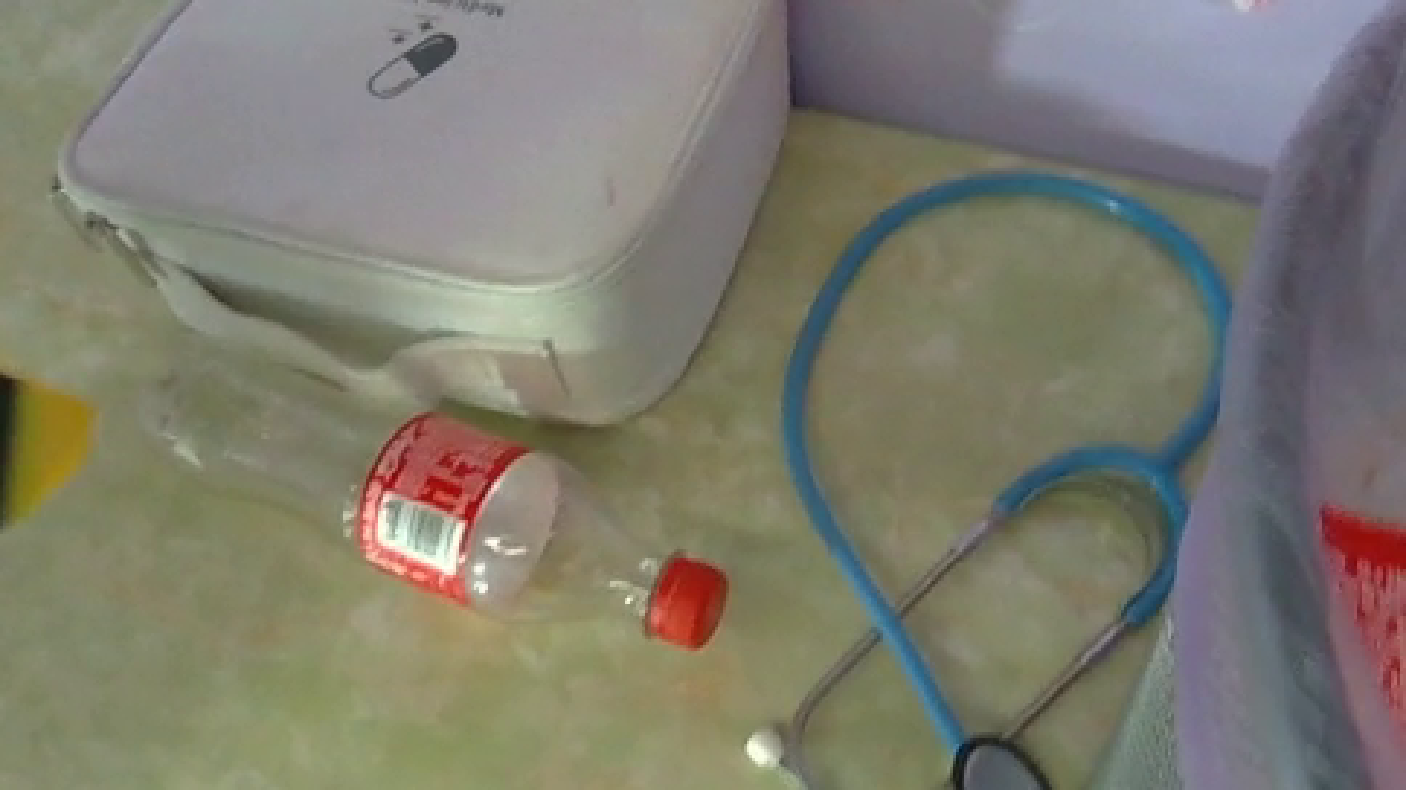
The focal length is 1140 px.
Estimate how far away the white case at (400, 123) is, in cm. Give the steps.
Real size ≈ 27.2 cm
Edge pixels: (115, 83), (767, 176)
Apparent size = √((767 − 115)² + (176 − 83)²) = 659 px
Depth = focal length × real size ÷ apparent size = 1140 × 27.2 ÷ 659 = 47.1 cm
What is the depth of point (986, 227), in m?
0.491
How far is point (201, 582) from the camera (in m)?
0.454
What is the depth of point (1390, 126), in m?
0.135
